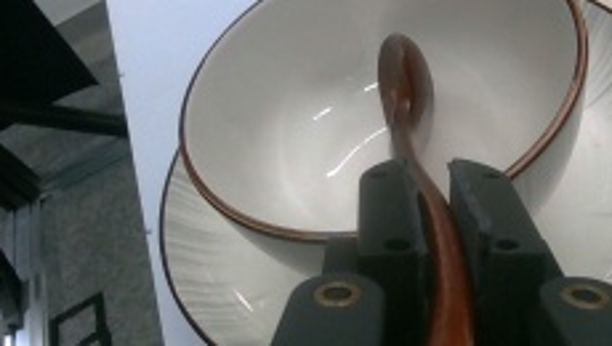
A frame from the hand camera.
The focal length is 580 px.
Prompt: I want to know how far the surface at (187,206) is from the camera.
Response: Looks like 21.5 cm.

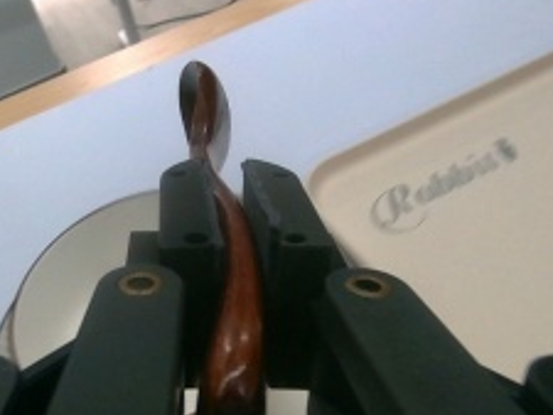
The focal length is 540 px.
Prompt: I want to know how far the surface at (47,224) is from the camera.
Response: Looks like 34.9 cm.

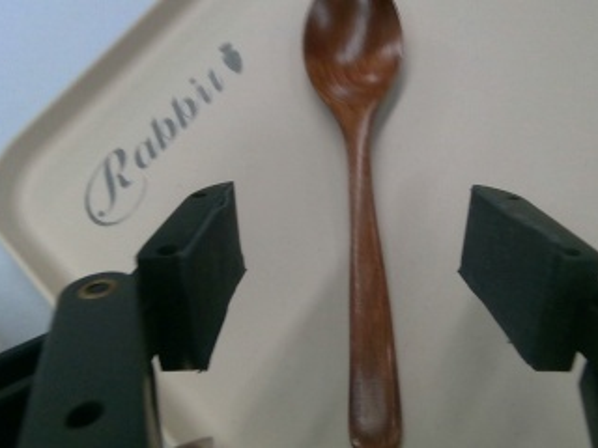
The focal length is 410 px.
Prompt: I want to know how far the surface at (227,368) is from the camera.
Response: Looks like 14.4 cm.

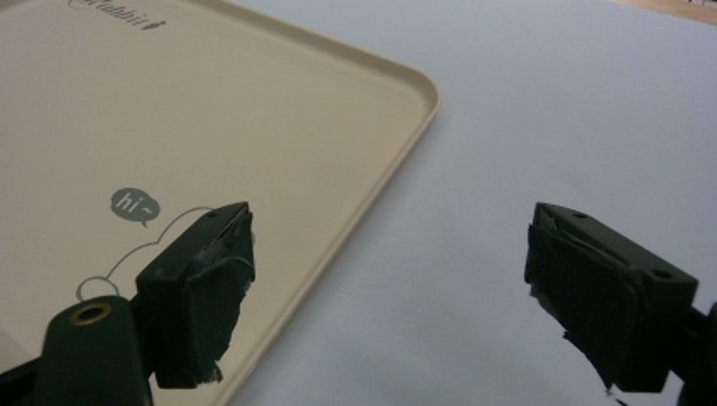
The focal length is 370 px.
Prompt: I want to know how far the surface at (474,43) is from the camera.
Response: Looks like 30.6 cm.

